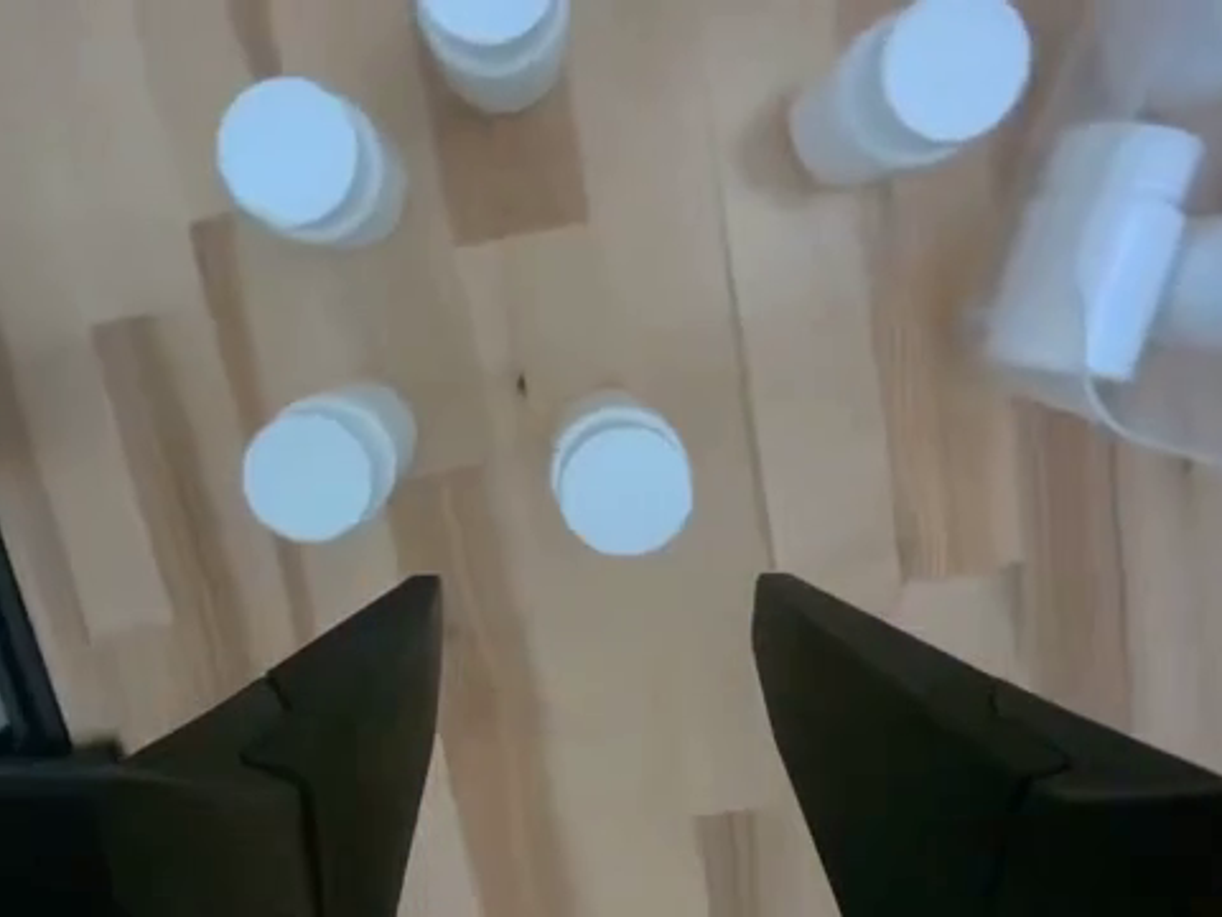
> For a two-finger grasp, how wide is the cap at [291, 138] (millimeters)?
35
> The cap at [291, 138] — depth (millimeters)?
205
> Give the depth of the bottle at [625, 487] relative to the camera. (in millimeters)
221
